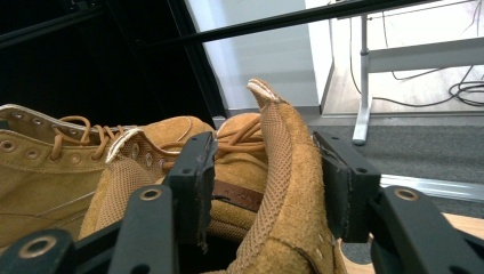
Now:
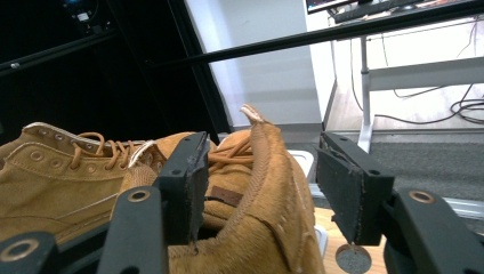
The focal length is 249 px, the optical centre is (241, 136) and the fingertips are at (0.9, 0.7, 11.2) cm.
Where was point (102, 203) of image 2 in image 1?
[87, 195]
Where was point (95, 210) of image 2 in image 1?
[82, 204]
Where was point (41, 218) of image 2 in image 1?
[19, 215]
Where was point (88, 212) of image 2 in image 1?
[74, 207]
